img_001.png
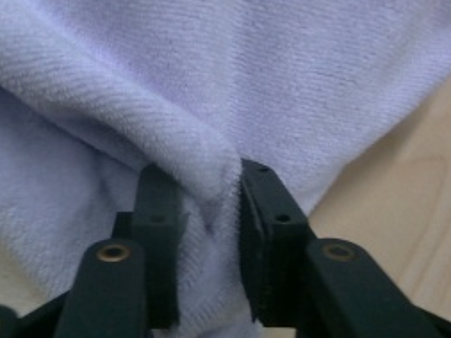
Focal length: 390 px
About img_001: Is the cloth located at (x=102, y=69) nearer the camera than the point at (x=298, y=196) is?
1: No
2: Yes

2

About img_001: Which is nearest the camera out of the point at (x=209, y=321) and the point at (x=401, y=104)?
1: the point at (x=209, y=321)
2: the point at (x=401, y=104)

1

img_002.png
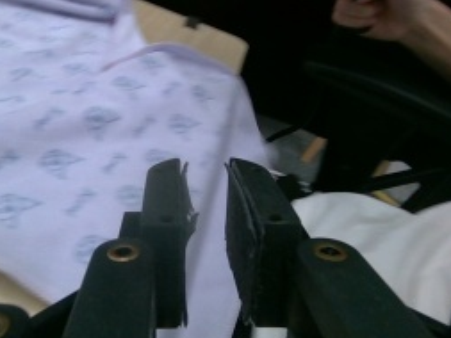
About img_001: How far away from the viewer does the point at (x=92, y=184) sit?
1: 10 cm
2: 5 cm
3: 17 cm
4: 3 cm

1

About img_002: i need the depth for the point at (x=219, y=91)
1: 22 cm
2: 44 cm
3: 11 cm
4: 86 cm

2

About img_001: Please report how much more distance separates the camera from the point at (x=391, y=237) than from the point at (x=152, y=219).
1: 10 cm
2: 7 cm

2

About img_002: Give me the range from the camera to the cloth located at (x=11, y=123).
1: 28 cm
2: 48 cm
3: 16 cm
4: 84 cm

1

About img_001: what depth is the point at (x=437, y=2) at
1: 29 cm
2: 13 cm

2

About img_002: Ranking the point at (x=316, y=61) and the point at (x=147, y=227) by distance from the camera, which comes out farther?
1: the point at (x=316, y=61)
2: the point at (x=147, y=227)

1

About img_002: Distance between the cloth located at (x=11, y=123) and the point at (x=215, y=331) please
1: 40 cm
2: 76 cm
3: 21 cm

3

